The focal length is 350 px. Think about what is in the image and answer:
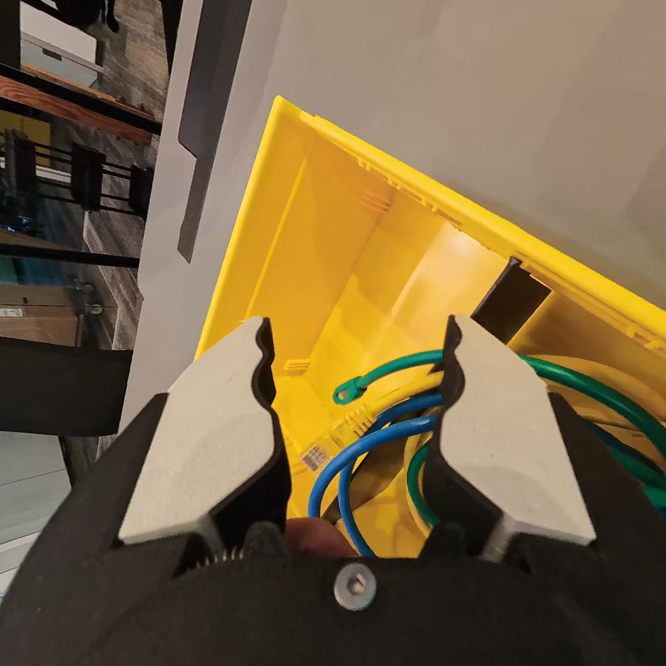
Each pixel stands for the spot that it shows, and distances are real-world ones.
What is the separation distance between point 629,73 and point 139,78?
10.597 ft

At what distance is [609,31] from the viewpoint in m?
0.163

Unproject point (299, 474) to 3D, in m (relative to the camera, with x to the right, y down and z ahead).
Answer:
(-0.023, 0.102, 0.247)

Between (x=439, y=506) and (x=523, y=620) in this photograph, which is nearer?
(x=523, y=620)

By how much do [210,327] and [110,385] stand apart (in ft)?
3.062

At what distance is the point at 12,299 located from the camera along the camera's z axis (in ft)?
10.294

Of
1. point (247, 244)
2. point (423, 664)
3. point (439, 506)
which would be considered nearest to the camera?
point (423, 664)

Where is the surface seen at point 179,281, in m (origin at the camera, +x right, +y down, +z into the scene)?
(-0.221, -0.073, 0.535)

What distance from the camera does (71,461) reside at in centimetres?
489.4

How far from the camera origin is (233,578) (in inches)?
1.96

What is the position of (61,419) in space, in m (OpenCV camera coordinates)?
(-0.788, 0.257, 1.080)

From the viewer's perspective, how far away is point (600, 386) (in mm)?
109

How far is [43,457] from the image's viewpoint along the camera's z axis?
15.742 feet

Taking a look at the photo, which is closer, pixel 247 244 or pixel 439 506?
pixel 439 506

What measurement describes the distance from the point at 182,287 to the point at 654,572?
1.828ft

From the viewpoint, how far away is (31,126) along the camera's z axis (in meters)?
4.235

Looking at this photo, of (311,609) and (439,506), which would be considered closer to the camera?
(311,609)

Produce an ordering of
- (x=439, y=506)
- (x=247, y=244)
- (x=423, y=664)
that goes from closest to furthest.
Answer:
(x=423, y=664) → (x=439, y=506) → (x=247, y=244)

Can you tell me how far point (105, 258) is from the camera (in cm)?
164.6

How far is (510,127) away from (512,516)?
0.216 metres

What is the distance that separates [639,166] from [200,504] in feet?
0.721

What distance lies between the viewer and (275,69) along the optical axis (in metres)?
0.352

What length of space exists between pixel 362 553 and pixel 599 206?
0.719ft
